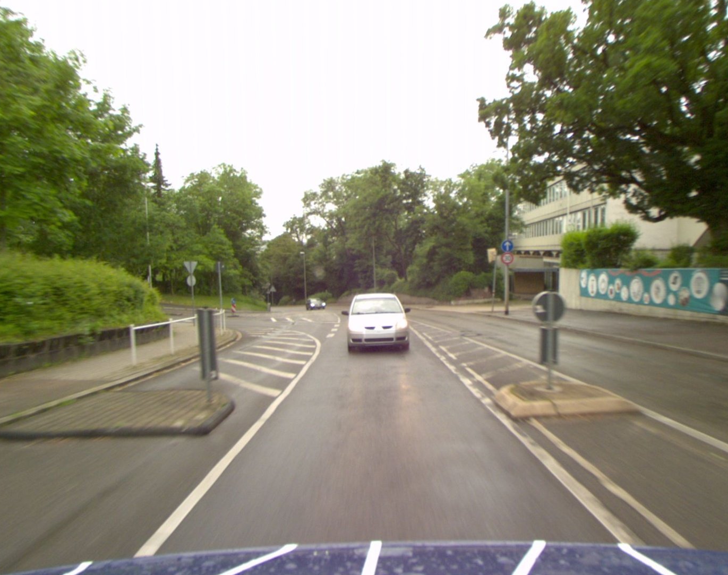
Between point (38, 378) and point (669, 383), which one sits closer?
point (669, 383)

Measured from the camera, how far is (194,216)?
5162 centimetres

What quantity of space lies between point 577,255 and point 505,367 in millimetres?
18549

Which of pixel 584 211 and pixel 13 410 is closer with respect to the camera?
pixel 13 410

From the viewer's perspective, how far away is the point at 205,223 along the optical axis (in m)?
56.2

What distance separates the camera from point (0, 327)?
990 centimetres

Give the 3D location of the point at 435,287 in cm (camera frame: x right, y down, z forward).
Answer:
(726, 0, 4812)

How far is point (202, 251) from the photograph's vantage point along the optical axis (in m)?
52.5

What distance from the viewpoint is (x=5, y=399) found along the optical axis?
25.9ft

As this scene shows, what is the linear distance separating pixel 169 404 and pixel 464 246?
125ft

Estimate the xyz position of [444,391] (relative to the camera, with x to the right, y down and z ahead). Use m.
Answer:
(1.35, 1.74, 8.00)

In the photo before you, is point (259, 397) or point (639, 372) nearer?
point (259, 397)

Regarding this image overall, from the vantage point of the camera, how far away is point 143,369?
1090 cm

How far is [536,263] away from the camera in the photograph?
5315 centimetres

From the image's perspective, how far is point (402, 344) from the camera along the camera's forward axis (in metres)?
13.5

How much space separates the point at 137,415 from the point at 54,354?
5.44m

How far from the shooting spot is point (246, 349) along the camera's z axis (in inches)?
613

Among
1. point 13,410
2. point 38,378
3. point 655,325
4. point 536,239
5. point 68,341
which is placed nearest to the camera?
point 13,410

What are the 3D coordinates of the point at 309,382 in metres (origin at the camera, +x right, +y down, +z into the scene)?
(-1.02, 1.81, 9.22)

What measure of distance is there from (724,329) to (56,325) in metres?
18.2

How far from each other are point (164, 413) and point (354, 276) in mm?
68021

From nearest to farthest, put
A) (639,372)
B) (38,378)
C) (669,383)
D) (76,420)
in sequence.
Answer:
(76,420), (669,383), (639,372), (38,378)

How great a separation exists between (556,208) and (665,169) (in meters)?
35.8
